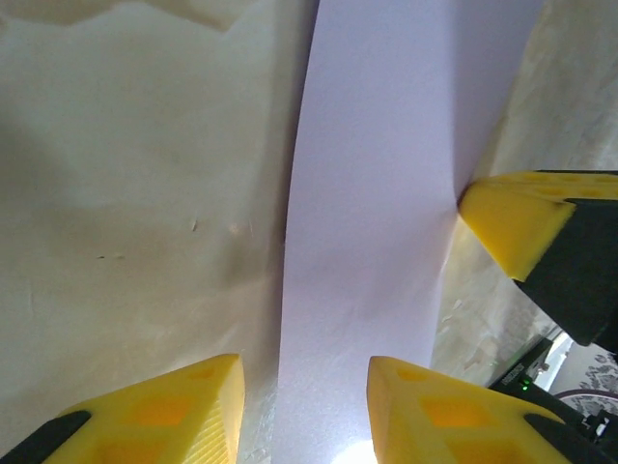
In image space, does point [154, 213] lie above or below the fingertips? Above
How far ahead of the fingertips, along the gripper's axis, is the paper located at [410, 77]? 2.0 inches
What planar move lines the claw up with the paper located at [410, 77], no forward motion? Right: 1.2 inches, up: 2.5 inches
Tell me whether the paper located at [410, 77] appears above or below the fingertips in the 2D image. Above
